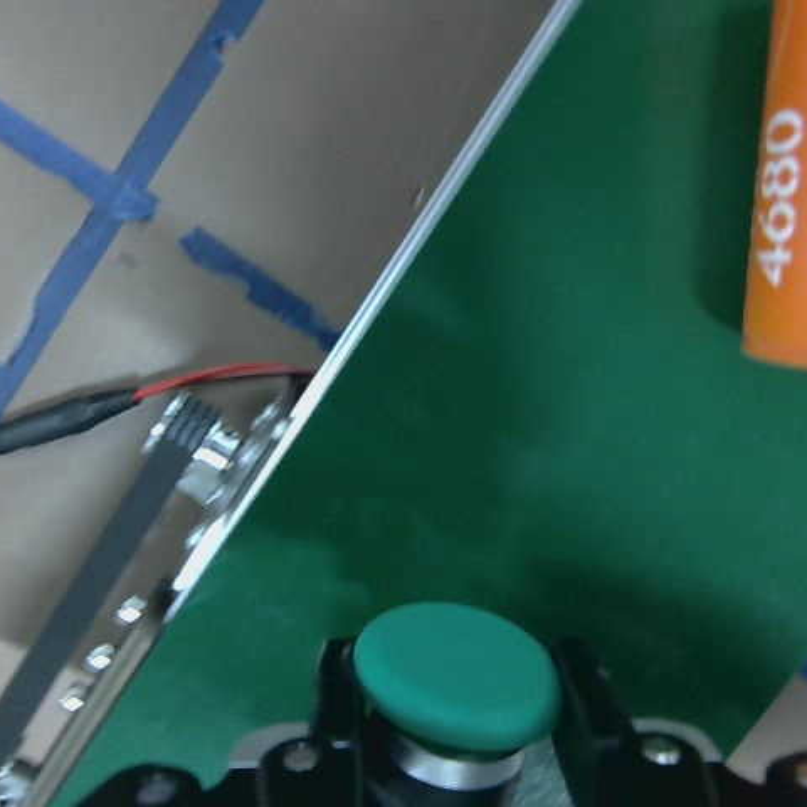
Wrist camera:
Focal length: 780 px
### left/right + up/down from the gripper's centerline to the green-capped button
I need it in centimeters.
0.3 cm left and 1.3 cm up, then it's aligned.

